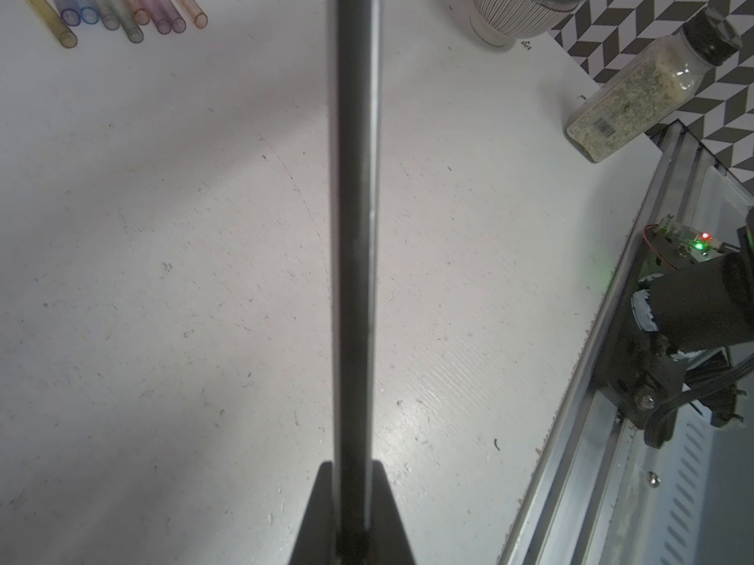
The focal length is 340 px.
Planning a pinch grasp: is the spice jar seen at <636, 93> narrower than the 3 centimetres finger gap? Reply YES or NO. NO
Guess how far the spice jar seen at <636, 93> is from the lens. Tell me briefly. Somewhere near 30.7 centimetres.
